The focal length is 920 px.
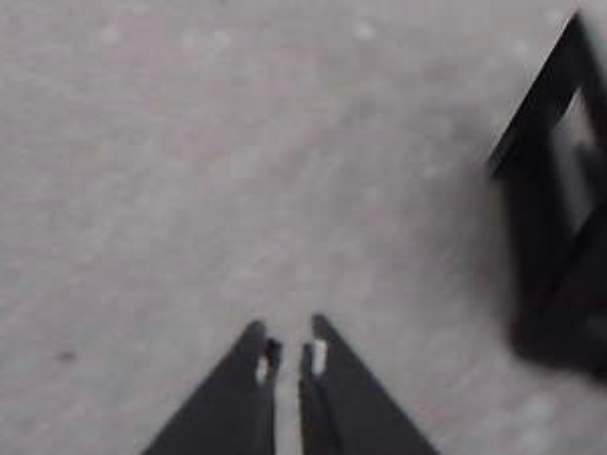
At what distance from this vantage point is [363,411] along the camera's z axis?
0.332 feet

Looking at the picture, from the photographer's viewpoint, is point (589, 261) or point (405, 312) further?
point (405, 312)

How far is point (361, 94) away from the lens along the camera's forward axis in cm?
42.5

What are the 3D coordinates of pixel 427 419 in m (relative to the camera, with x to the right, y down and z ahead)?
(0.037, 0.057, 0.286)

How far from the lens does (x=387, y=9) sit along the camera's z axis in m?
0.508

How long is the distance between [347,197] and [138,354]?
0.401 feet

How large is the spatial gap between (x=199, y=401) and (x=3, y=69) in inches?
10.84

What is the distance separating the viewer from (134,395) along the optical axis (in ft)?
0.838

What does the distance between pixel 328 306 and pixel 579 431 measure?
0.089m

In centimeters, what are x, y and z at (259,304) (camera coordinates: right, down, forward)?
(-1.4, 2.4, 29.8)

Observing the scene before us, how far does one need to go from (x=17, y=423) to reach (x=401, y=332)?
12.8 centimetres

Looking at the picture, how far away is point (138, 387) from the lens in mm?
258

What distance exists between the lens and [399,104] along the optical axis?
43.0 cm

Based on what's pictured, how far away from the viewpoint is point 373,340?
0.304 meters

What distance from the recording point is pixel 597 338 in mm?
320

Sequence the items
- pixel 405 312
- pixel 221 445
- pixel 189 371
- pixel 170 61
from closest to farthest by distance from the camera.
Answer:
1. pixel 221 445
2. pixel 189 371
3. pixel 405 312
4. pixel 170 61

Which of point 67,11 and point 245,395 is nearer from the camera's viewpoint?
point 245,395

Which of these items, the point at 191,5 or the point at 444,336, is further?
the point at 191,5

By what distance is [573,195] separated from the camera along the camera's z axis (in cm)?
32.6

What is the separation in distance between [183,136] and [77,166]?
0.049 m

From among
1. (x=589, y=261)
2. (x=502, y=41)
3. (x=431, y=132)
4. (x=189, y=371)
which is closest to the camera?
(x=189, y=371)

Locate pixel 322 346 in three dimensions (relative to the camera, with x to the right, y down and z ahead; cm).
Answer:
(0.2, 1.5, 11.8)

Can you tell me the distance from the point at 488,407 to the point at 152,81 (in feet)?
0.601
